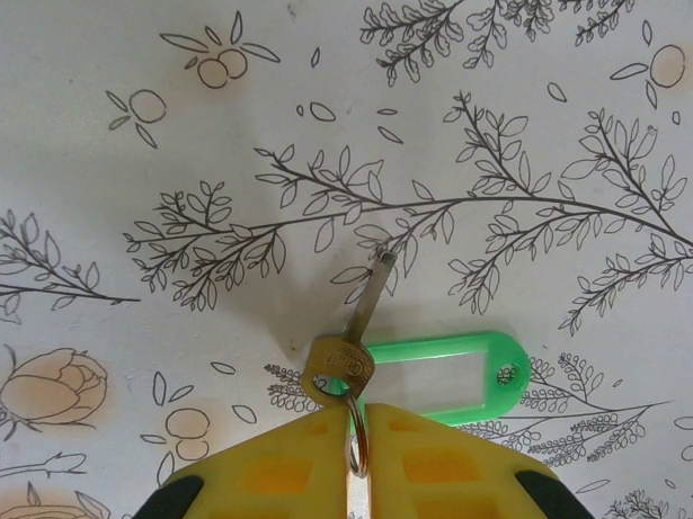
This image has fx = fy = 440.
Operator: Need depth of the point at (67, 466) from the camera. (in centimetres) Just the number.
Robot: 9.1
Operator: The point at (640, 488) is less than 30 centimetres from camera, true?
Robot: Yes.
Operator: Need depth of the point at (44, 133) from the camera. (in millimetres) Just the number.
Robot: 75
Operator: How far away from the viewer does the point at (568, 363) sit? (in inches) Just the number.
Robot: 4.4
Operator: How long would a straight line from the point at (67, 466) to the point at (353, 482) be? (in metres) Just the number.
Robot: 0.062
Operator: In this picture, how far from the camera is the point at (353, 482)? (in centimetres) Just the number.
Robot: 10.6
